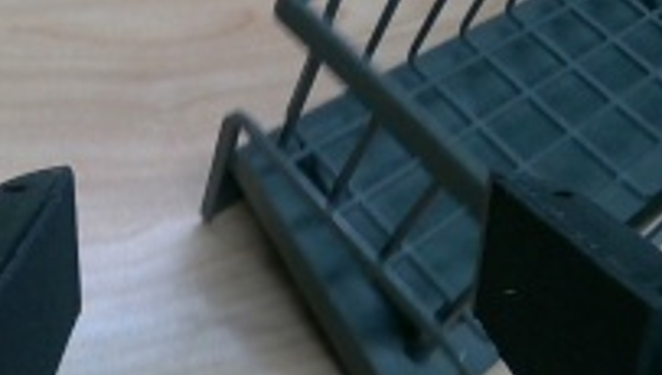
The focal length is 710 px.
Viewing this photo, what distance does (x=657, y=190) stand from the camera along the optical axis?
0.846 feet

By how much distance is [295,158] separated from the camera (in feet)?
0.71

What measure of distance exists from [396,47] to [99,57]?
128 millimetres

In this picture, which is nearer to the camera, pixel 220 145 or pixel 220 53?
pixel 220 145

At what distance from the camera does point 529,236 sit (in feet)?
0.30

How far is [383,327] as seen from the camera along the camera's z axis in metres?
0.21

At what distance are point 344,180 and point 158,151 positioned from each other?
0.08 meters

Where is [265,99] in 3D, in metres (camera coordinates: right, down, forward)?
(-0.026, -0.034, 0.277)

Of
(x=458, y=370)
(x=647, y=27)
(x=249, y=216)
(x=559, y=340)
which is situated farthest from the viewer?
(x=647, y=27)

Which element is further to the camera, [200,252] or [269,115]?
[269,115]

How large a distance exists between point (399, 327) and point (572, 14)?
0.561 ft

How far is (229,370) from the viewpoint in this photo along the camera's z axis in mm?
214

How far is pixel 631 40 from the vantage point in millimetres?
311

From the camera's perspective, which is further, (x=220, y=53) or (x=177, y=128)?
(x=220, y=53)

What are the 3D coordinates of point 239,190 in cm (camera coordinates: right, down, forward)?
(-3.2, 0.1, 24.2)

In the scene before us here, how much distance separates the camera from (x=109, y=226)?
0.740ft

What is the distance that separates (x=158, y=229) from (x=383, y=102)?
99 millimetres

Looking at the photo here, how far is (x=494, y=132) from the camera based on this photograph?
257mm

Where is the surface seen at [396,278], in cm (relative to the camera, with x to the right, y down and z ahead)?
(1.8, 2.6, 20.8)

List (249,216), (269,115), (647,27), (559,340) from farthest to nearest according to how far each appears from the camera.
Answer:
1. (647,27)
2. (269,115)
3. (249,216)
4. (559,340)

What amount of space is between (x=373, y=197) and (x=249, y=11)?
0.389 ft

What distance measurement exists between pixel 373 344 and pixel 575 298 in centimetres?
12.7

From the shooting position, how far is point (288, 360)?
221 millimetres
